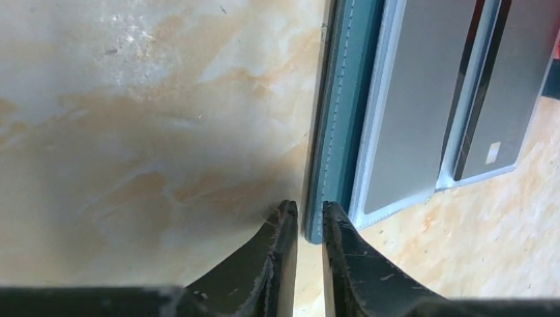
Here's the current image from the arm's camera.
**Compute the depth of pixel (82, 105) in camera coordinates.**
About 9.8 centimetres.

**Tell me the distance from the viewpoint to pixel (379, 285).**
About 7.9 centimetres.

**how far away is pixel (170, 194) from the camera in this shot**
About 12.1 centimetres.

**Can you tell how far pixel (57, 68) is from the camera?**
About 9.3 centimetres.

